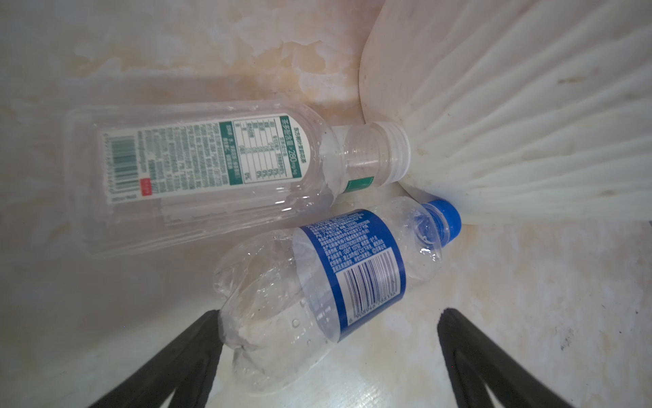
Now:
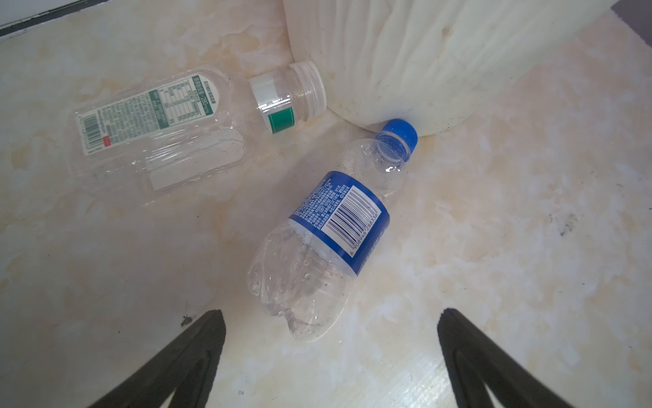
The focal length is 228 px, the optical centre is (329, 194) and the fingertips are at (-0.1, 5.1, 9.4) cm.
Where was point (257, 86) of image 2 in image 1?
[345, 140]
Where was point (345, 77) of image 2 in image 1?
[440, 162]
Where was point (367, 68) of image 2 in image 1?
[478, 172]
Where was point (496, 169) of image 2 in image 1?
[521, 272]
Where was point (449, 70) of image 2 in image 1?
[564, 210]
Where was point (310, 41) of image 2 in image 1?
[413, 110]
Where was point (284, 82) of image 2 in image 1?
[374, 144]
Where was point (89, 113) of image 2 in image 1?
[123, 132]
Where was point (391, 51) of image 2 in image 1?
[527, 175]
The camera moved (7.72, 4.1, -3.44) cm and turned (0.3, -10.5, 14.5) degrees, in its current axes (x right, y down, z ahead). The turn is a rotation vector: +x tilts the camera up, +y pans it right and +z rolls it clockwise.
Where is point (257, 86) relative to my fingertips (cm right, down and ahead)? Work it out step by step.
Match in image 1: (345, 140)
Lens distortion: small
Without the rotation = (345, 140) rotated by (-0.3, 10.5, -14.5) degrees = (373, 132)
Disparity in x = 373 - 257 = 116 px
Pixels from centre = 373 - 329 = 44 px
Depth = (focal length × move right - pixels from centre × move ahead) / disparity = (228 × 7.72 - 44 × (-3.44)) / 116 = (1760.16 - (-151.36)) / 116 = 1911.52 / 116 = 16.5 cm
Right of the camera ≈ -5.2 cm
Down from the camera ≈ -7.3 cm
From the fingertips = (right, down, depth) - fingertips = (-5.2, -7.3, 16.5) - (-0.1, 5.1, 9.4) = (-5.1, -12.4, 7.1) cm
If I closed now, would that point be between the fingertips? no
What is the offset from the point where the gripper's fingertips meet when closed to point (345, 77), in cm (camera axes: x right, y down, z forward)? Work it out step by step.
Match in image 1: (440, 162)
Lens distortion: small
Without the rotation = (440, 162) rotated by (-0.3, 10.5, -14.5) degrees = (483, 124)
Disparity in x = 483 - 345 = 138 px
Pixels from centre = 483 - 329 = 154 px
Depth = (focal length × move right - pixels from centre × move ahead) / disparity = (228 × 7.72 - 154 × (-3.44)) / 138 = (1760.16 - (-529.76)) / 138 = 2289.92 / 138 = 16.6 cm
Right of the camera ≈ 1.1 cm
Down from the camera ≈ -8.0 cm
From the fingertips = (right, down, depth) - fingertips = (1.1, -8.0, 16.6) - (-0.1, 5.1, 9.4) = (1.2, -13.1, 7.2) cm
If I closed now, would that point be between the fingertips? no
